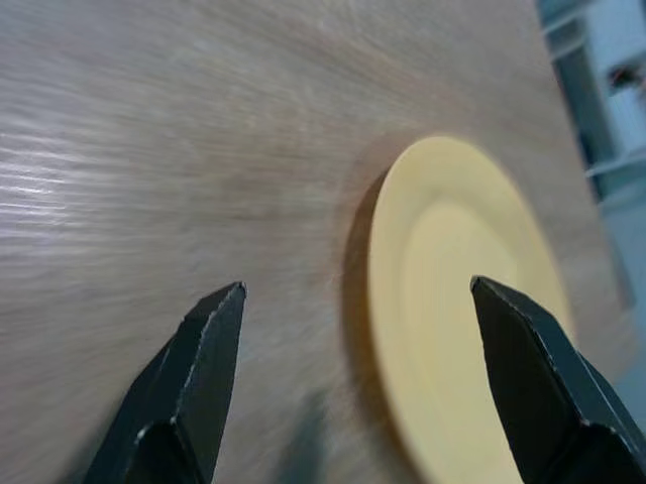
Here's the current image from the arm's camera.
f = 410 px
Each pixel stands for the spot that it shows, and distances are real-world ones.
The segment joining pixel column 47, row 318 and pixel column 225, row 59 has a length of 11cm.
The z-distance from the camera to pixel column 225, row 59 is 16cm.
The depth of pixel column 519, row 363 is 8cm.
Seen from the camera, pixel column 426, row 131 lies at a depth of 26cm.
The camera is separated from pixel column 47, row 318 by 10cm.
